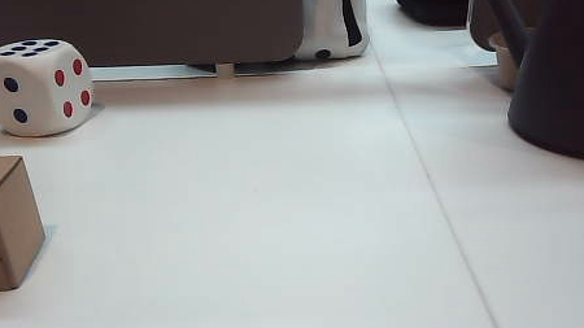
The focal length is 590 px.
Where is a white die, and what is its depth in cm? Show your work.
Location: (36, 86)
Endpoints: (37, 39), (37, 135)
Apparent span = 135 - 39 = 96 px
Actual span ≈ 10.1 cm
Distance from the camera = focal length * actual span / apparent span = 590 * 10.1 / 96 = 62.1 cm
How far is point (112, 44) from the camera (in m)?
0.725
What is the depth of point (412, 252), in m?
0.394
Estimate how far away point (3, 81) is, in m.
0.579
